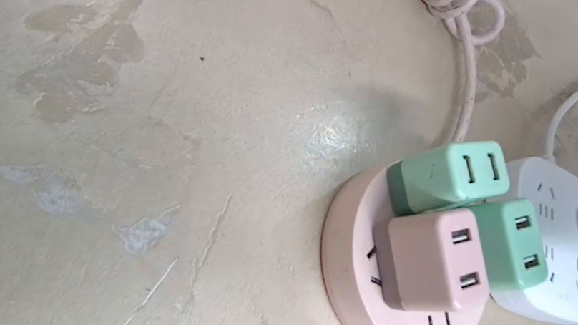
Q1. To slide the plug at pixel [451, 175] horizontally in the image until it touches the white power strip at pixel [565, 298], which way does the plug at pixel [451, 175] move, left or right?
a. left
b. right
A1. b

Q2. If the plug at pixel [451, 175] were shoved sideways into the white power strip at pixel [565, 298], which side of the plug at pixel [451, 175] would take the hit, left or right, as the camera sees it?
a. right
b. left
A2. a

